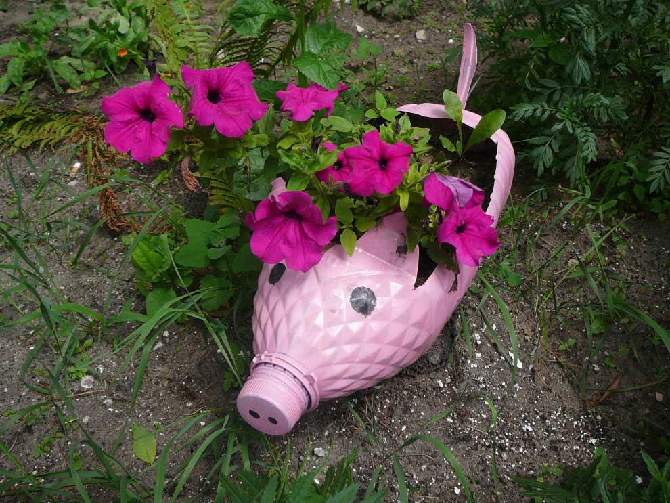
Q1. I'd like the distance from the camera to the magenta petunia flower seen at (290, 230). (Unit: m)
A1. Approximately 0.627 m

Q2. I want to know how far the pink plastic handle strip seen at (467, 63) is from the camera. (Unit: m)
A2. Approximately 0.753 m

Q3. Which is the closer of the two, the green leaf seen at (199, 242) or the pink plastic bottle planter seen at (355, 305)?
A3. The pink plastic bottle planter

